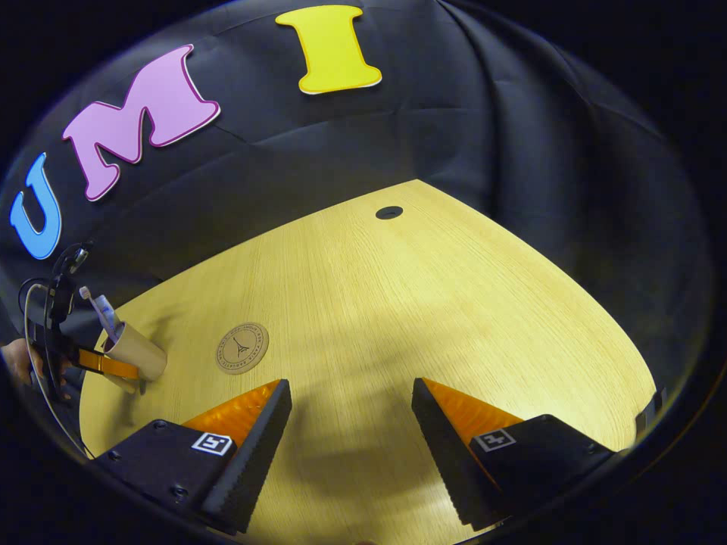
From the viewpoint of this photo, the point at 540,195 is 41.7 centimeters away.
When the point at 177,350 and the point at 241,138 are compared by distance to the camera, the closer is the point at 177,350.
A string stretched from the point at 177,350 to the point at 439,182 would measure 69.8 centimeters.
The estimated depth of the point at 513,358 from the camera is 18.5 centimeters.
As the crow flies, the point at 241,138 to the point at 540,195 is 63.7 centimeters.
